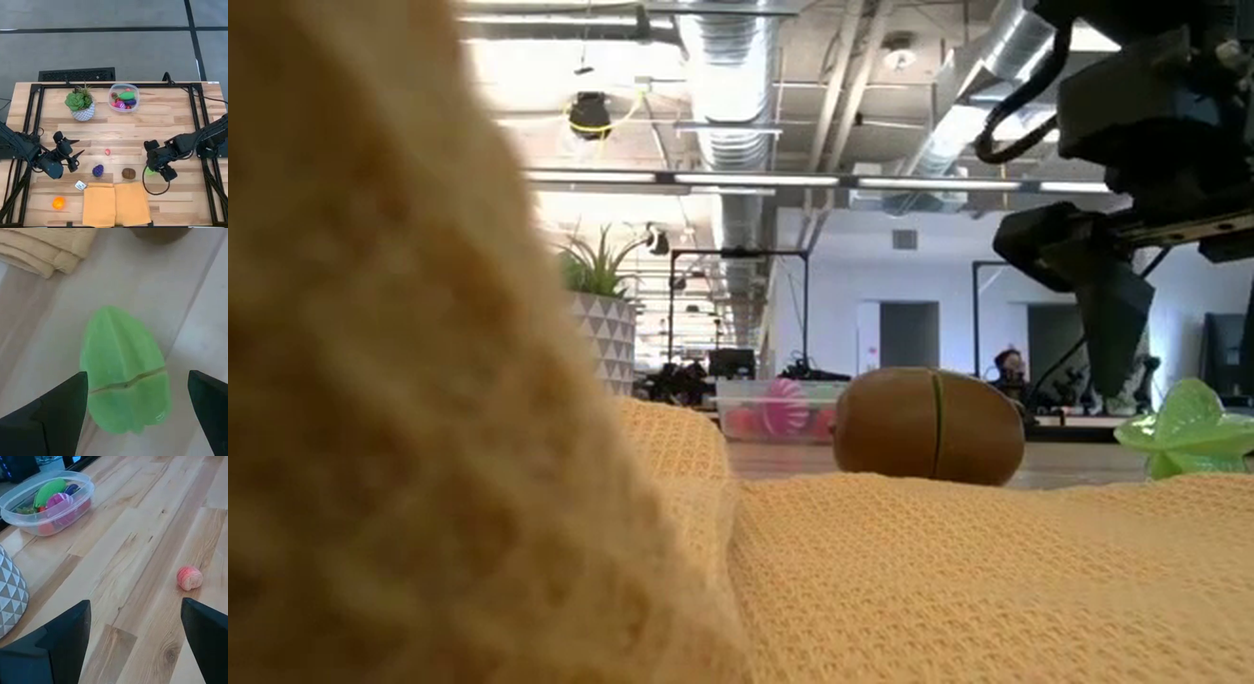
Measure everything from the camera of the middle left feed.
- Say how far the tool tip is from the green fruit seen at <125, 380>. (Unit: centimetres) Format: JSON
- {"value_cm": 0.8}
